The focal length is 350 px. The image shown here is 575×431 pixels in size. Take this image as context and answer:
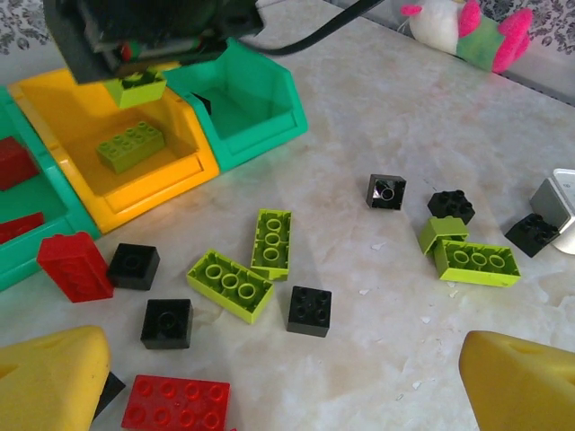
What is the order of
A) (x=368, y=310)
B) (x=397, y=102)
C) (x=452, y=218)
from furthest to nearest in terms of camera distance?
(x=397, y=102) > (x=452, y=218) > (x=368, y=310)

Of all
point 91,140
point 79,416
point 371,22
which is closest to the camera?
point 79,416

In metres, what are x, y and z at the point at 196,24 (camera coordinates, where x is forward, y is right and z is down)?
(0.166, -0.040, -0.092)

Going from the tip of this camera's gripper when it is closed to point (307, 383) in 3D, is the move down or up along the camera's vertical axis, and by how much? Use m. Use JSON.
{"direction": "down", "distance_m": 0.086}

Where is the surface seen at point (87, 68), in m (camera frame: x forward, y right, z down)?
(0.183, -0.102, -0.078)

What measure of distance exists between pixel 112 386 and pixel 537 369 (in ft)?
0.808

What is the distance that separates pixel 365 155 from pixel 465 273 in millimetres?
182

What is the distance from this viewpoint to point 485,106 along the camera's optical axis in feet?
1.676

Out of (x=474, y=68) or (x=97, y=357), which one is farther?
(x=474, y=68)

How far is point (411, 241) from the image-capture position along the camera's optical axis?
34.5 cm

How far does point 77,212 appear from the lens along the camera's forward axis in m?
0.281

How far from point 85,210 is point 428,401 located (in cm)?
30.0

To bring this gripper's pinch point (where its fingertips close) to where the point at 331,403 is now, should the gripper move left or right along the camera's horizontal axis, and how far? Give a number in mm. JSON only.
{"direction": "right", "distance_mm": 35}

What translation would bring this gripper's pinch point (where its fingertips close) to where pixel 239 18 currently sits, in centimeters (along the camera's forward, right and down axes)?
(9.9, -2.4, -14.4)

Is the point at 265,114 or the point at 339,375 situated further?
the point at 265,114

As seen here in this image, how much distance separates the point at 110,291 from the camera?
0.285 meters

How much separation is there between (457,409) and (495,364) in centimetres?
21.4

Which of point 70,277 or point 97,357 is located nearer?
point 97,357

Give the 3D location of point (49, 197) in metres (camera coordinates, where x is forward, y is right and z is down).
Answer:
(0.347, -0.230, -0.020)

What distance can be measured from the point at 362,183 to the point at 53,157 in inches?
11.55

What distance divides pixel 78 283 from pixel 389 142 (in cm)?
36.9

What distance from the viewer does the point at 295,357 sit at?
10.55 inches

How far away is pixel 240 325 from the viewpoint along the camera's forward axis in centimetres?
28.1

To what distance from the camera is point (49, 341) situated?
0.269ft

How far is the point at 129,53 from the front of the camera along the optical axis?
162mm

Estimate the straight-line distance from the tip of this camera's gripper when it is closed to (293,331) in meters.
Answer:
0.194

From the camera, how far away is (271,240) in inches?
12.52
